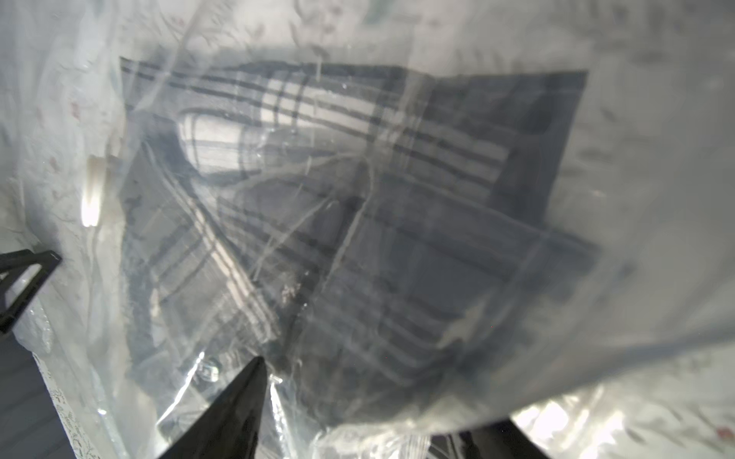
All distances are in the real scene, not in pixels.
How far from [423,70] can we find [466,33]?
0.01 metres

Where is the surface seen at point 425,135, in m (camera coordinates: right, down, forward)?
(0.023, -0.029, 0.089)

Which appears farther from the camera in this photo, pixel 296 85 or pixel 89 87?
pixel 89 87

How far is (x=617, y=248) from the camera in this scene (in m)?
0.07

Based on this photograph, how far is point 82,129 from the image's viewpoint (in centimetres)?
19.1

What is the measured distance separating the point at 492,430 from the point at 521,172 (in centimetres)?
6.7

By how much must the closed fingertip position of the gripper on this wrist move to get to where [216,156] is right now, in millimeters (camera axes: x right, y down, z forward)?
(-70, -82, 30)

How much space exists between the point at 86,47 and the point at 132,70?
0.175ft

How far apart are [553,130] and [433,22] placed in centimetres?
4.8

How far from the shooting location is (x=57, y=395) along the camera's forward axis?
39.7cm

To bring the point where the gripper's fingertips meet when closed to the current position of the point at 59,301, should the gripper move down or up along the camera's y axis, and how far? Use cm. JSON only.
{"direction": "down", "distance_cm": 3.2}

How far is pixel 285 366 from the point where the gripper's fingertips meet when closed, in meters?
0.06

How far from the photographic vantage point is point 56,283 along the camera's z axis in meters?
0.29

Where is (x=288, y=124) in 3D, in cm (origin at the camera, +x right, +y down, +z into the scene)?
(-2.9, -4.0, 10.8)

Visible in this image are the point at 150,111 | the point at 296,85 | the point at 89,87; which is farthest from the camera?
the point at 89,87

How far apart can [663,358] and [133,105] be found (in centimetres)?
26.2

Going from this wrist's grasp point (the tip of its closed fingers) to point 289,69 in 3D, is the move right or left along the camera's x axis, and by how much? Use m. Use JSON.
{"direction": "left", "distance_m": 0.029}

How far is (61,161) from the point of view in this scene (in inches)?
8.62

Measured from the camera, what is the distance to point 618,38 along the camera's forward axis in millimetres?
66

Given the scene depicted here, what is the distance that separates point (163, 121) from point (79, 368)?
1.217ft

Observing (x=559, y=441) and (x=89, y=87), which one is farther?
(x=89, y=87)

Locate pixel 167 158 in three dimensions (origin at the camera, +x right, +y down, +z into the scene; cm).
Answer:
(-10.9, -3.6, 14.6)

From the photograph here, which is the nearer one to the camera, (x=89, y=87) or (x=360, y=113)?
(x=360, y=113)

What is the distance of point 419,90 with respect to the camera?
0.286 ft

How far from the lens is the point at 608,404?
0.08 m

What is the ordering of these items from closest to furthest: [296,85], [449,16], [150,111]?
[449,16]
[296,85]
[150,111]

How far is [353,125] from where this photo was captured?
9.7 centimetres
